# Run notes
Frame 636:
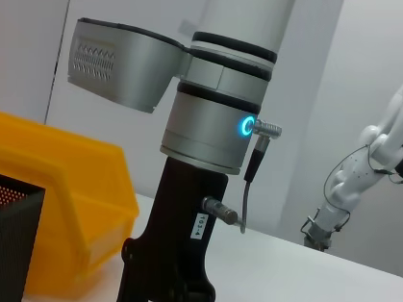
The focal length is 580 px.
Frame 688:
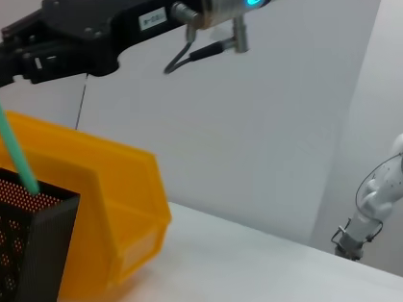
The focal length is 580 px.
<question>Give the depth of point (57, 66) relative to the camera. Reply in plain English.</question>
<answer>I'd estimate 367 millimetres.</answer>
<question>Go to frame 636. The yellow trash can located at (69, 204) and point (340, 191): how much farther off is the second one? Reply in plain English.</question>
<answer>1529 millimetres, approximately.</answer>
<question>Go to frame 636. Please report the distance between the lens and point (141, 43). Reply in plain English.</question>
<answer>Roughly 337 millimetres from the viewpoint.</answer>
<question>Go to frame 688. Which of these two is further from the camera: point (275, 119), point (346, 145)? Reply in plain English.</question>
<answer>Point (346, 145) is further away.</answer>
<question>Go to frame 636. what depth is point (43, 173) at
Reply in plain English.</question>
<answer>Around 463 millimetres.</answer>
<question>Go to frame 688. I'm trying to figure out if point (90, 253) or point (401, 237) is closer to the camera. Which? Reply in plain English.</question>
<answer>Point (90, 253), I think.</answer>
